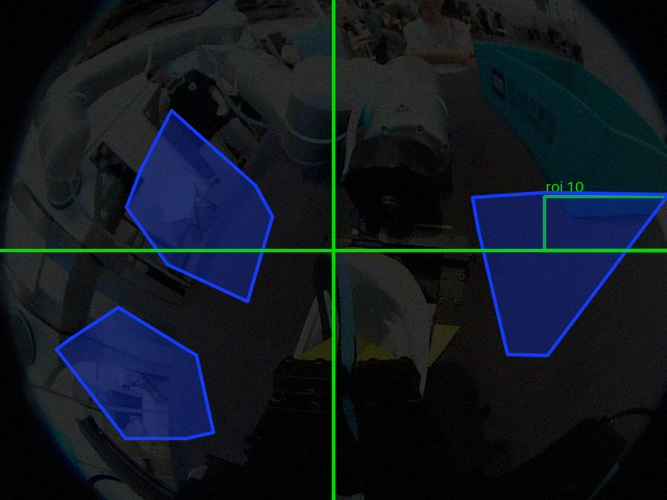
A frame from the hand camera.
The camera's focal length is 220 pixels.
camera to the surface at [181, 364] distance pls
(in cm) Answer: 28.0 centimeters
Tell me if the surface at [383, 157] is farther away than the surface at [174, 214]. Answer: No
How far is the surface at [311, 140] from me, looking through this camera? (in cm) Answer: 26.9 centimeters
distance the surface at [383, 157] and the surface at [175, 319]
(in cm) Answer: 78.9 centimeters
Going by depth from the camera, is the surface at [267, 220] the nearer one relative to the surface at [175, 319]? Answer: Yes
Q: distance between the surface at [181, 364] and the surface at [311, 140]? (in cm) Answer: 44.0 centimeters
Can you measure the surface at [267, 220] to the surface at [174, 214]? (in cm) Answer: 215.1 centimeters
